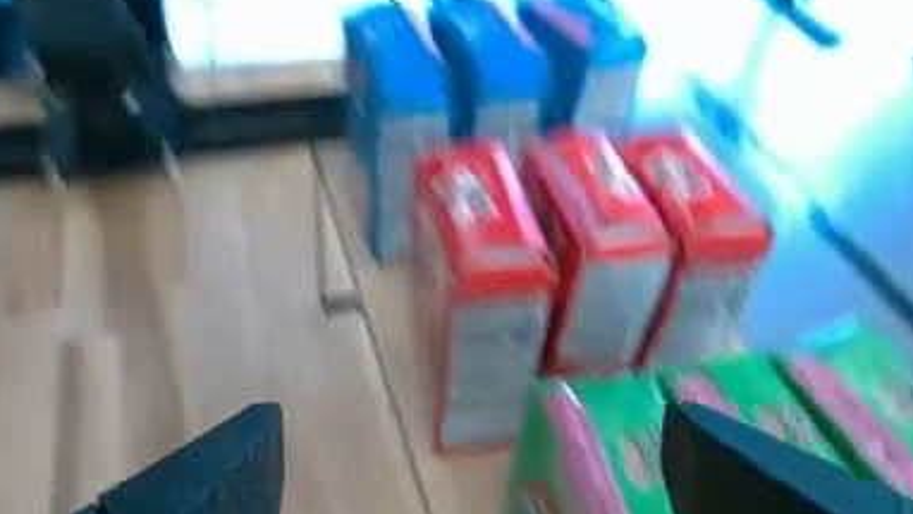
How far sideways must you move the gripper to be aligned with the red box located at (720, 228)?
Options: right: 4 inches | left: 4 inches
right: 4 inches
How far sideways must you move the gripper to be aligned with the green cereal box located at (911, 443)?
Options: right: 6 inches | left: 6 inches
right: 6 inches
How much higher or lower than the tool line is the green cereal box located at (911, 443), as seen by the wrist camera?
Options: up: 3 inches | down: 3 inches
down: 3 inches
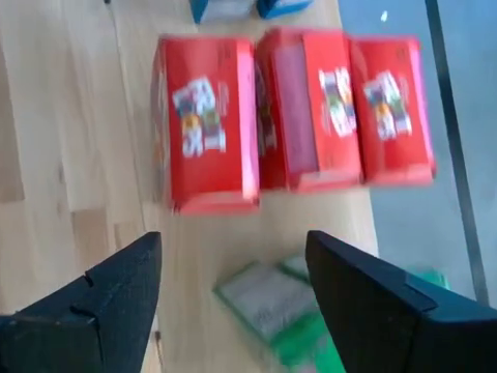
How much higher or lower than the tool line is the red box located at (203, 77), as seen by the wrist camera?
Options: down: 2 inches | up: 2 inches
up: 2 inches
